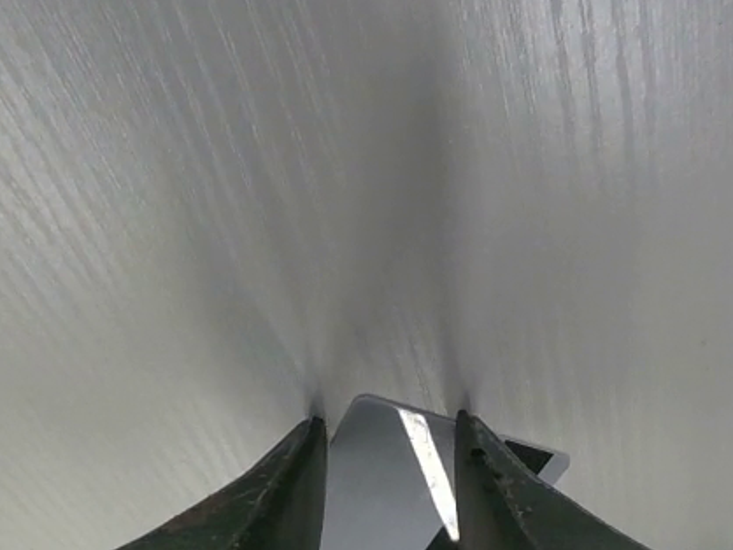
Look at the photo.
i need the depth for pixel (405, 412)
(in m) 0.147 meters
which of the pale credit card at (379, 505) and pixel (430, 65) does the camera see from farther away The pale credit card at (379, 505)
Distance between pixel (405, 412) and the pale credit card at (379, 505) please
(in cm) 3.1 centimeters
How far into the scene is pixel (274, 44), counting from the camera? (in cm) 10.7 centimeters
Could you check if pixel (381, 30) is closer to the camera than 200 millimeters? Yes
